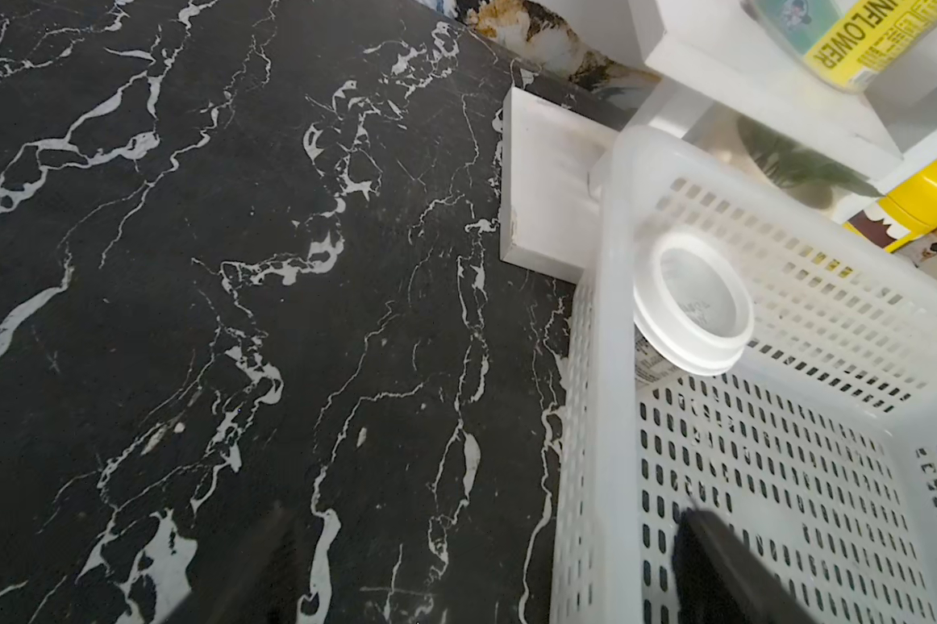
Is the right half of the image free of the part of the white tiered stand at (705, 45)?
no
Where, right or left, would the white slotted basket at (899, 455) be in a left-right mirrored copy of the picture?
left
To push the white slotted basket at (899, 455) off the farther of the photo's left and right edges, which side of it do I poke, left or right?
right
